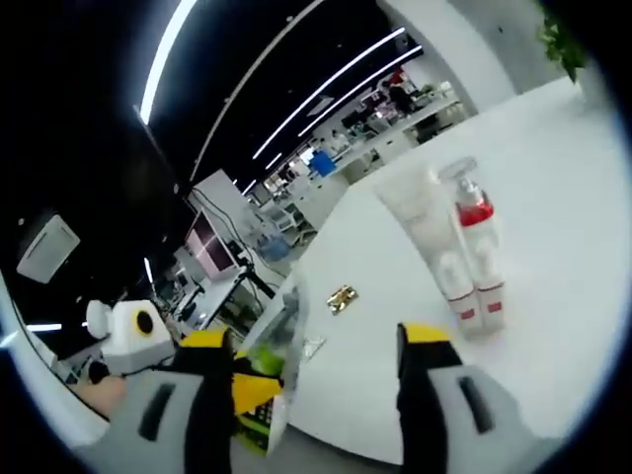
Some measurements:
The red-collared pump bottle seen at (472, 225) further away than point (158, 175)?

no

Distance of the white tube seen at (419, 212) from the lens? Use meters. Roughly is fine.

0.17 m

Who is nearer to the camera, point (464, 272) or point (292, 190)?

point (464, 272)

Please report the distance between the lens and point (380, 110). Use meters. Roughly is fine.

3.96 m

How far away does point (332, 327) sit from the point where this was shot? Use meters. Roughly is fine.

0.35 m

